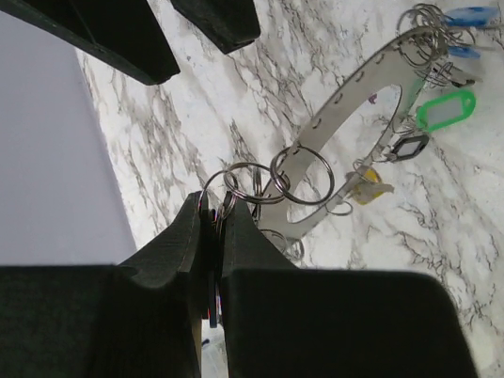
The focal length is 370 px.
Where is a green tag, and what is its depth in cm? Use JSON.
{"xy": [449, 109], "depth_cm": 27.4}
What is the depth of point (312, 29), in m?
0.344
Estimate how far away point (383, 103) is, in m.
0.313
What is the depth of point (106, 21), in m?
0.125
